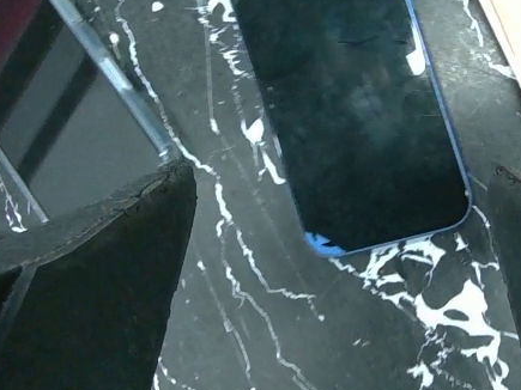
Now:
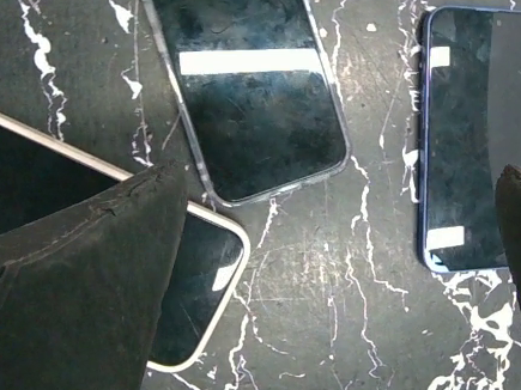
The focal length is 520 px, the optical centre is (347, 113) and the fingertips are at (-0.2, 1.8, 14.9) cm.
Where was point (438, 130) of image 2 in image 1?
[269, 76]
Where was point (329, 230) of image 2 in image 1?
[196, 246]
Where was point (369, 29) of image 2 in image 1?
[155, 9]
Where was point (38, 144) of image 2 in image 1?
out of view
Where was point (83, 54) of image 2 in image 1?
out of view
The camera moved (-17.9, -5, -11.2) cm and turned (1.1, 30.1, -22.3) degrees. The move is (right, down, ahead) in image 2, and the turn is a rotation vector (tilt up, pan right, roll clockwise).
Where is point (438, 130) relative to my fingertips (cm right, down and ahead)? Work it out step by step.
In image 1: (269, 76)
Lens distortion: small
Corrected for the turn = (269, 76) rotated by (-1.1, -30.1, 22.3) degrees = (-33, -18)
Parallax in x = -33 − 438 = -471 px
Pixels from centre = -33 − 347 = -380 px
Depth = (focal length × move right − pixels from centre × move ahead) / parallax = (520 × (-17.9) − (-380) × (-11.2)) / (-471) = (-9308 − 4256) / (-471) = -13564 / (-471) = 28.8 cm
Right of the camera = (x − centre x) × depth / focal length = (438 − 347) × 28.8 / 520 = 5.0 cm
Down from the camera = (y − centre y) × depth / focal length = (130 − 113) × 28.8 / 520 = 0.9 cm
From the fingertips = (right, down, depth) − fingertips = (5.0, 0.9, 28.8) − (-0.2, 1.8, 14.9) = (5.2, -0.9, 13.9) cm
Between the fingers? no
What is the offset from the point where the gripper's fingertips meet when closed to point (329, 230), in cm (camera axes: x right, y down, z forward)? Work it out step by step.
In image 1: (196, 246)
Lens distortion: small
Corrected for the turn = (196, 246) rotated by (-1.1, -30.1, 22.3) degrees = (-261, 150)
Parallax in x = -261 − 329 = -590 px
Pixels from centre = -261 − 347 = -608 px
Depth = (focal length × move right − pixels from centre × move ahead) / parallax = (520 × (-17.9) − (-608) × (-11.2)) / (-590) = (-9308 − 6809.6) / (-590) = -16117.6 / (-590) = 27.3 cm
Right of the camera = (x − centre x) × depth / focal length = (329 − 347) × 27.3 / 520 = -0.9 cm
Down from the camera = (y − centre y) × depth / focal length = (230 − 113) × 27.3 / 520 = 6.1 cm
From the fingertips = (right, down, depth) − fingertips = (-0.9, 6.1, 27.3) − (-0.2, 1.8, 14.9) = (-0.7, 4.3, 12.4) cm
Between the fingers? no
